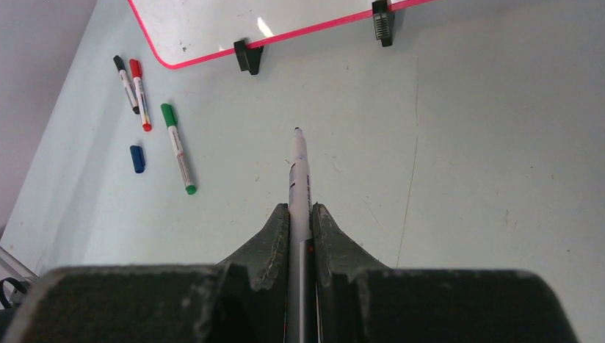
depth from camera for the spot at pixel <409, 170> 25.2 cm.
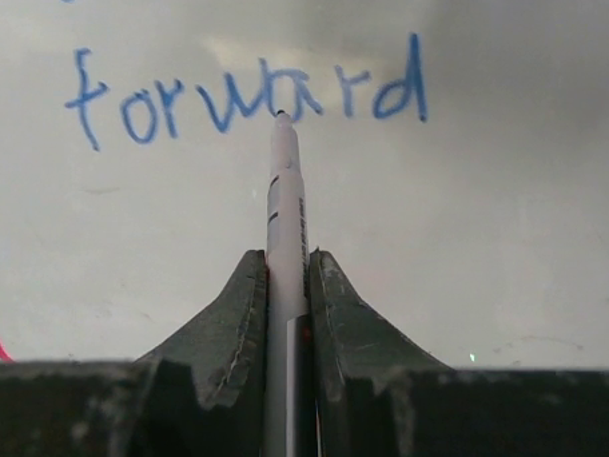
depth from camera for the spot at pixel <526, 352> 29.8 cm.
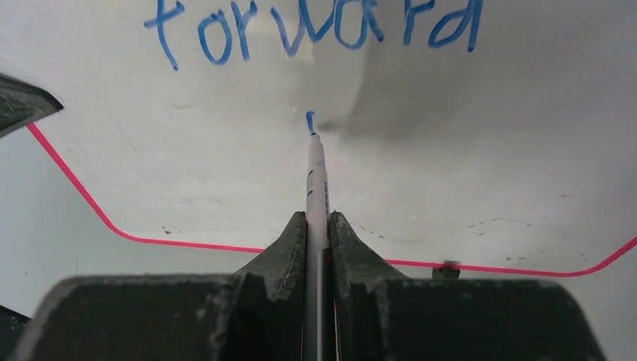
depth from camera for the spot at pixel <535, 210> 22.3 cm.
